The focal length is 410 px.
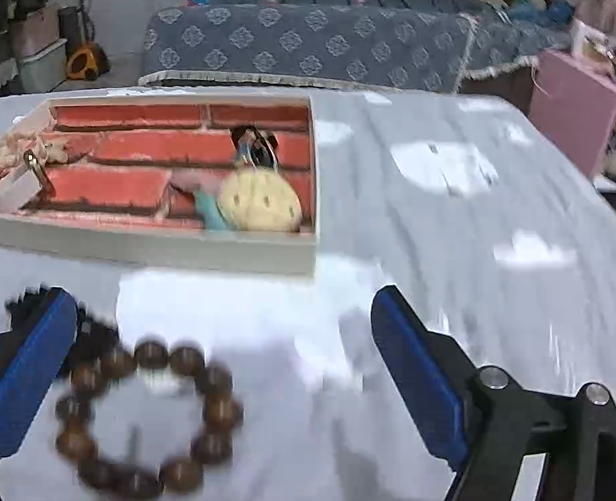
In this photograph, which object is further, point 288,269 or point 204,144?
point 204,144

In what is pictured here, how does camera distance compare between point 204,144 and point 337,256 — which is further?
point 204,144

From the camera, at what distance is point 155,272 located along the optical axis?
10.59 inches

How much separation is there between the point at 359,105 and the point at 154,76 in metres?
1.168

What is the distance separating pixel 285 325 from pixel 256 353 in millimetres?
27

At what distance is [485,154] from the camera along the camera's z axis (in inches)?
16.26

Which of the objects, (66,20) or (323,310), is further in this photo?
(66,20)

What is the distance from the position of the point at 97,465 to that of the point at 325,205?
0.252m

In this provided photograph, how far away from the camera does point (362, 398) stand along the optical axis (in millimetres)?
209

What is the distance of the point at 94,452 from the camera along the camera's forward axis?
15.9 cm

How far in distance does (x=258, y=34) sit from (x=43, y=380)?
1501 mm

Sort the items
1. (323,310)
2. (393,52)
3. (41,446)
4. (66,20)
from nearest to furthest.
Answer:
1. (41,446)
2. (323,310)
3. (393,52)
4. (66,20)

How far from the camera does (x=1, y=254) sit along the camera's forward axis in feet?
0.852

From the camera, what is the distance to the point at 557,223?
32.6cm

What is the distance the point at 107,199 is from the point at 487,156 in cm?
38.1

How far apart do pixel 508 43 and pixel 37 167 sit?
1.771 metres

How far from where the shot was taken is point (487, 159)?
0.404 metres

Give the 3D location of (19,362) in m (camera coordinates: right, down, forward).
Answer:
(-0.058, 0.026, 0.069)

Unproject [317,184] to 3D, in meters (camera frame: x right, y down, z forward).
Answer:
(0.007, -0.048, 0.301)

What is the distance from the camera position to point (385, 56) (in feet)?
4.740

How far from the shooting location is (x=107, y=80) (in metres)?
2.619

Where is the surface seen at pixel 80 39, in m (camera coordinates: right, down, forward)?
(-1.730, -1.628, 2.562)

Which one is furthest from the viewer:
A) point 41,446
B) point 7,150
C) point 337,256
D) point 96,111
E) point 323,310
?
point 96,111
